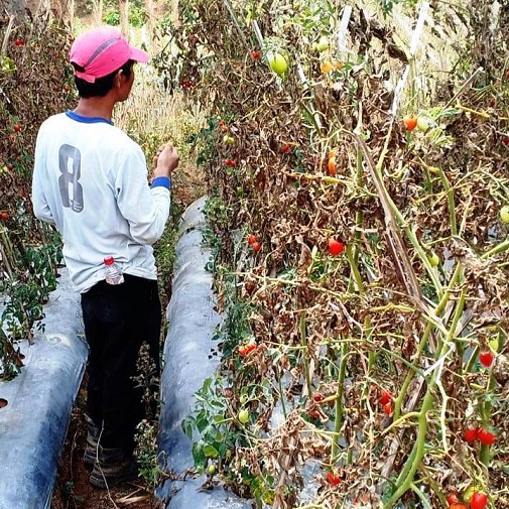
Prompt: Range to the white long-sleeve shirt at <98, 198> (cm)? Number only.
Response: 416

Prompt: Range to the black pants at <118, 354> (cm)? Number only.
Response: 449

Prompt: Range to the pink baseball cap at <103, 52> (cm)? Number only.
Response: 406

